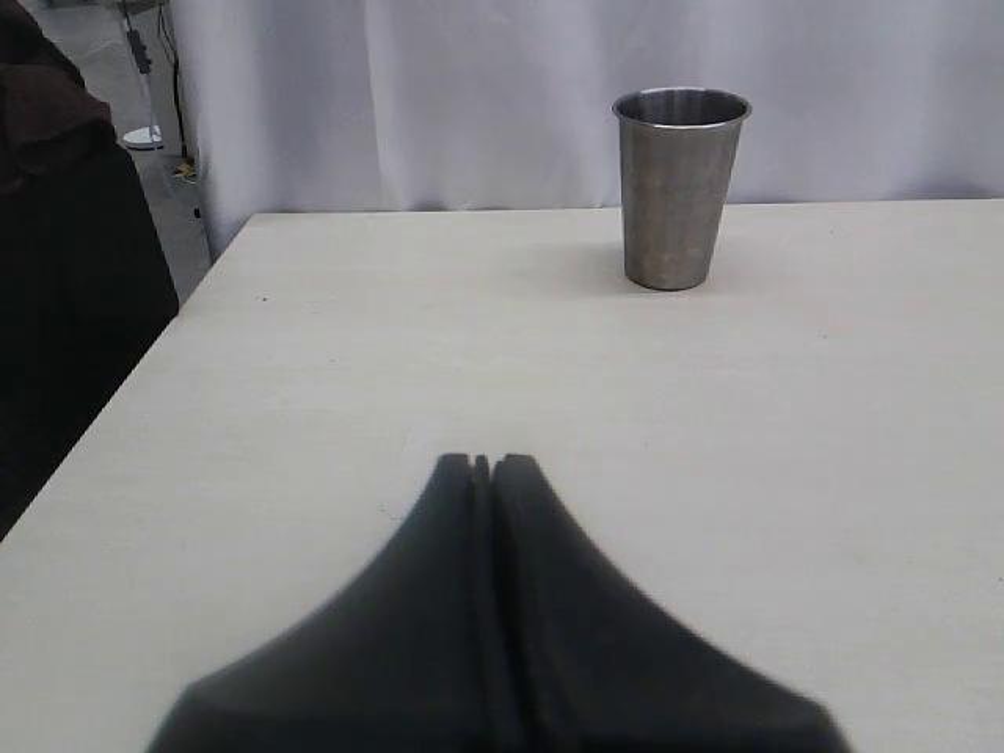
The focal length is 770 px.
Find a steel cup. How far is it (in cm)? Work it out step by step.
Position in the image: (680, 185)
Edge pixels: (682, 88), (682, 289)
Size in the image = 289 - 88 = 201 px
Actual size ≈ 14.1 cm
Distance = focal length * actual size / size in the image = 770 * 14.1 / 201 = 54.0 cm
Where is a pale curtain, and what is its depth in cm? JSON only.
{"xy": [471, 93], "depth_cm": 63.3}
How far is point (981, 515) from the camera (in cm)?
36.1
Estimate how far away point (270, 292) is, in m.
0.58
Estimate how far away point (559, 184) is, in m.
0.67
